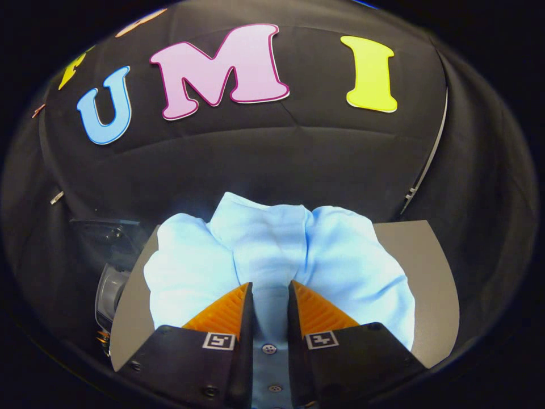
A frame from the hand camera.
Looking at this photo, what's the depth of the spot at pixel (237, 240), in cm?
Around 15.8 centimetres
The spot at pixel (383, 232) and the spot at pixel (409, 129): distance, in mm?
Around 449 millimetres
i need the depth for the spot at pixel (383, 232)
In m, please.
Around 0.202 metres
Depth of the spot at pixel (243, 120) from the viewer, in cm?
Around 42.8 centimetres
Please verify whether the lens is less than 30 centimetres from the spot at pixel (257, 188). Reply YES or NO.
NO
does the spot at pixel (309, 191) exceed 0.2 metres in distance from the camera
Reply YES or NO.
YES
